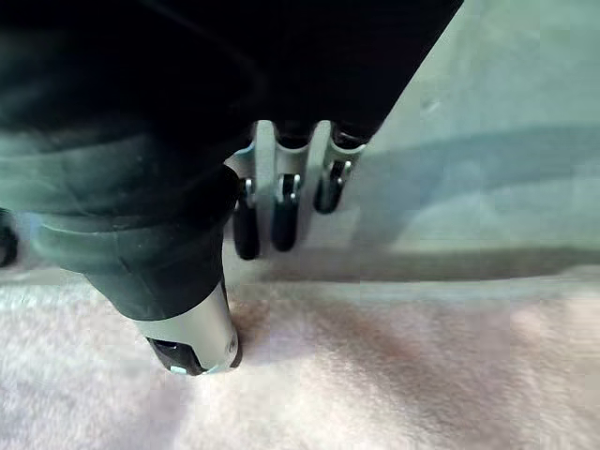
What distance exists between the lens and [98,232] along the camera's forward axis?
0.203 ft

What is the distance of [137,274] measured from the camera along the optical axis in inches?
2.66

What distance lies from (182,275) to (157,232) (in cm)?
1.3

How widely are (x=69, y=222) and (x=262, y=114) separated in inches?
1.94

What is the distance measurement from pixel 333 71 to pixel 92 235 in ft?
0.216

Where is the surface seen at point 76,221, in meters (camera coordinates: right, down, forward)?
(-0.045, -0.003, 0.058)

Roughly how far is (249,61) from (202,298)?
0.062 meters

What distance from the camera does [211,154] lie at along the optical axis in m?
0.061

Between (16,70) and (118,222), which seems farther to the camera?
(118,222)

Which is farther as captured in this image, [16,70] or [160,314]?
[160,314]

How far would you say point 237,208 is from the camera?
0.428 ft

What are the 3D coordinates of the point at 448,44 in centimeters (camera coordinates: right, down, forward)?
(9.0, -11.1, 16.1)

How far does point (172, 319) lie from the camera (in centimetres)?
7.9

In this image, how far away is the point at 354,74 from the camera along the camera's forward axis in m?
0.065

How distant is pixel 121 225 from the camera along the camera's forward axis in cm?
6.2

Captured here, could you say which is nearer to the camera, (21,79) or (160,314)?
(21,79)

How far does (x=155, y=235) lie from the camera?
6.5cm

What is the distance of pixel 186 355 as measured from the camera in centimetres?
9.5

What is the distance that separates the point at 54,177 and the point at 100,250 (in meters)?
0.018

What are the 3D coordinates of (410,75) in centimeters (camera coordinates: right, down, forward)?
(3.0, -4.2, 7.2)
